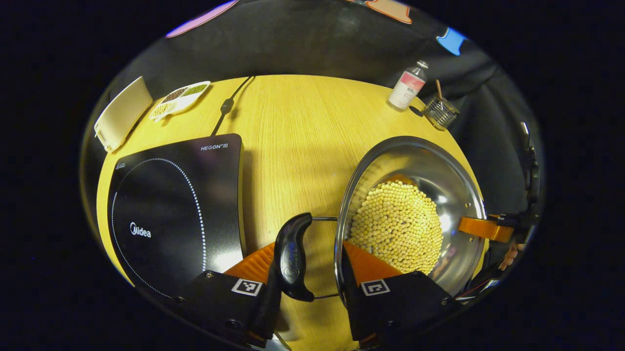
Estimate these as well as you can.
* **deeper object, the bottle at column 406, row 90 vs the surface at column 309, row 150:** the bottle at column 406, row 90
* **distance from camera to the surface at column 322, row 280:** 143 mm
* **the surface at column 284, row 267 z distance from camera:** 89 mm
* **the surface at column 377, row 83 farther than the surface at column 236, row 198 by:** 263 mm
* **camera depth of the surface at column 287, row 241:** 101 mm
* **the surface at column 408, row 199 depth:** 192 mm
